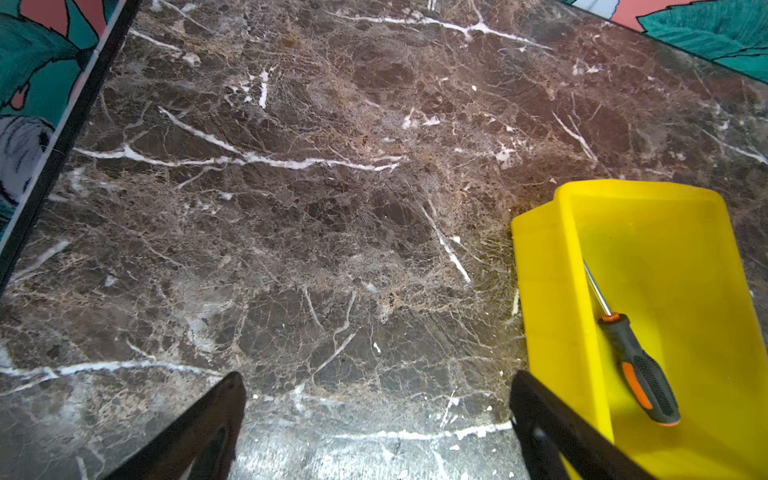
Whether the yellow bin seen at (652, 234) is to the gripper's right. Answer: Yes
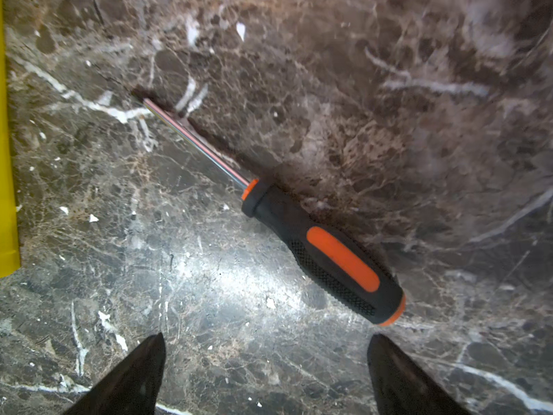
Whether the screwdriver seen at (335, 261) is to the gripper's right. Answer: Yes
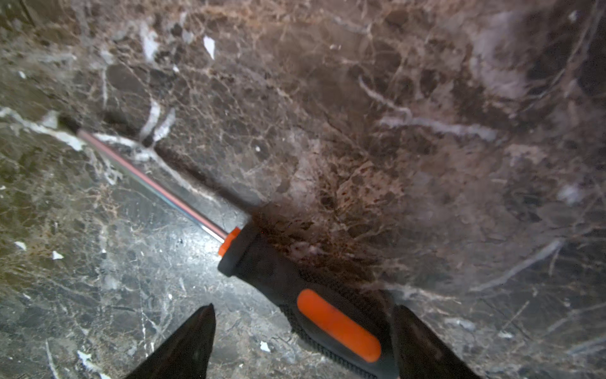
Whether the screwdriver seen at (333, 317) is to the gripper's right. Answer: Yes
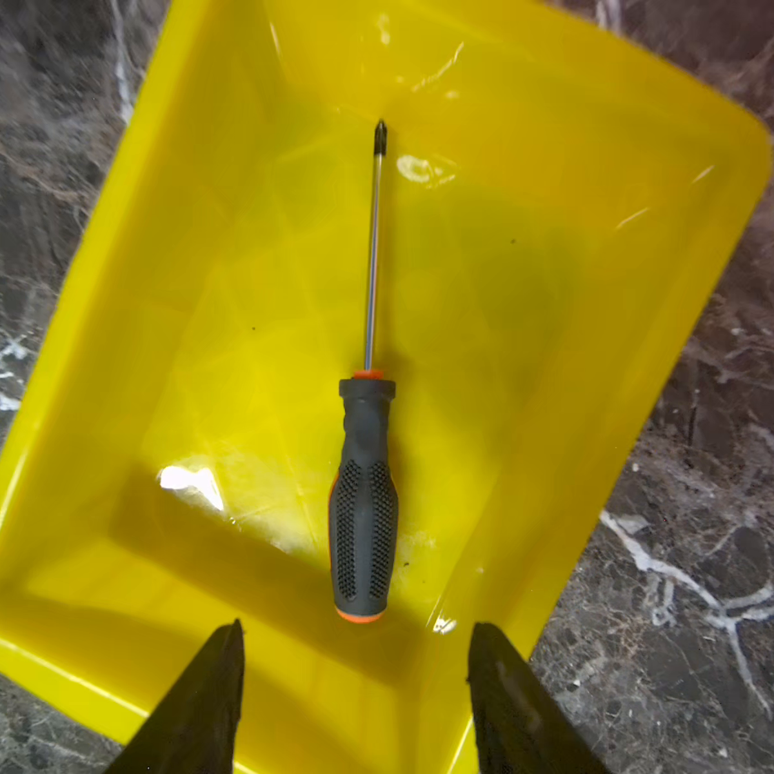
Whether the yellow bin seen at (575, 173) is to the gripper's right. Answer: Yes
